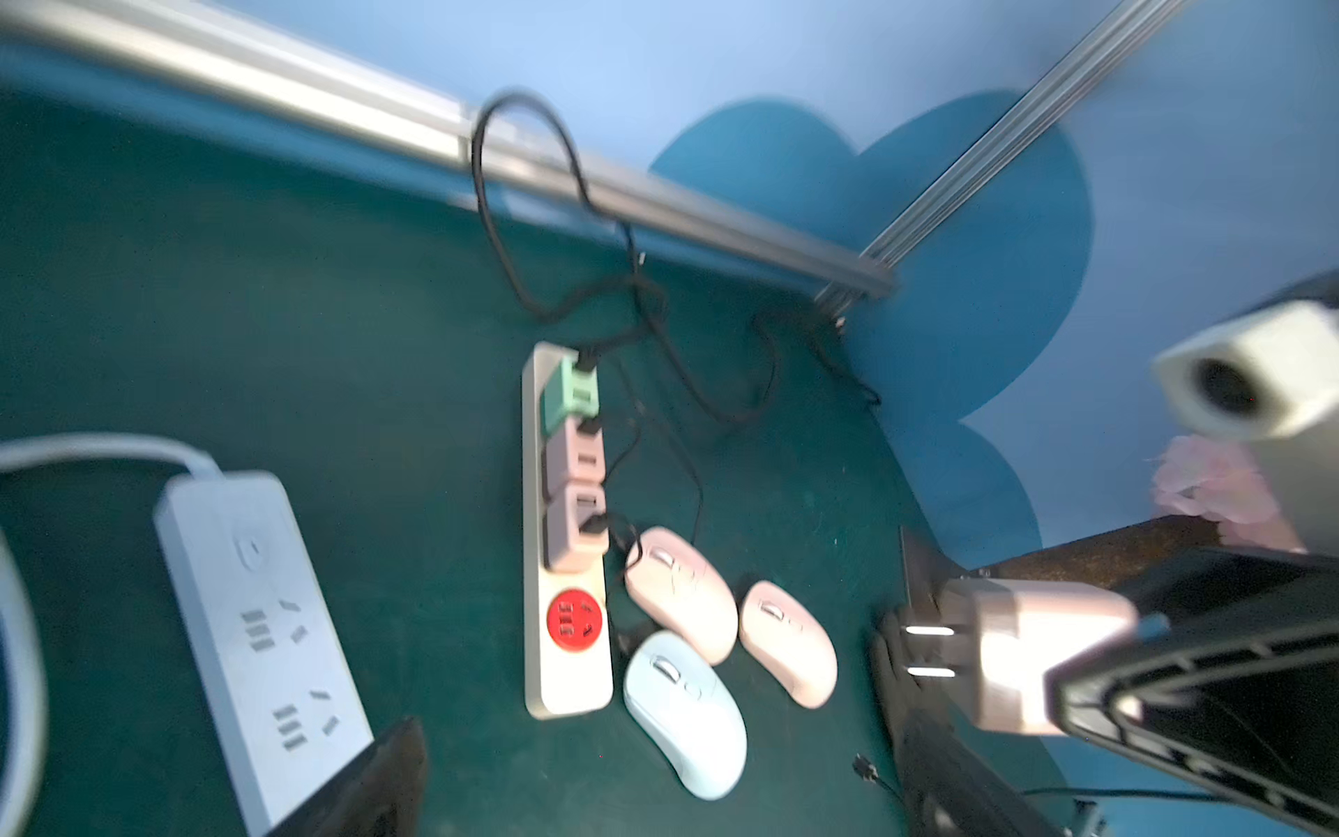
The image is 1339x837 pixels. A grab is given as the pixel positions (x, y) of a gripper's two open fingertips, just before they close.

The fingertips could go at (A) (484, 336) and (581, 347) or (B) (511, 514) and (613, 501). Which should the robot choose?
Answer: B

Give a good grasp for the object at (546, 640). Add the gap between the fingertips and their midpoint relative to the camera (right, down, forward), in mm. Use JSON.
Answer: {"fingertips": [[510, 484], [620, 476]], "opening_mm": 73, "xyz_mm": [-57, 16, 289]}

